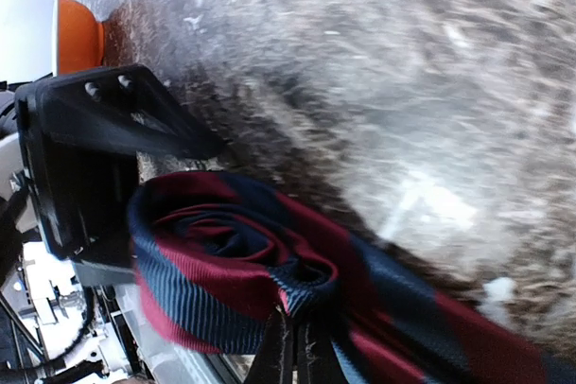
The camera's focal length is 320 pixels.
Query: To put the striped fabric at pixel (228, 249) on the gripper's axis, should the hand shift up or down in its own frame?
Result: up
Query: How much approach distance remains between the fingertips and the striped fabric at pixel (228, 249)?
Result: 1.0cm
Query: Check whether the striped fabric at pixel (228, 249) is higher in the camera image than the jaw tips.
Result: yes
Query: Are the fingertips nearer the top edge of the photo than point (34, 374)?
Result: yes
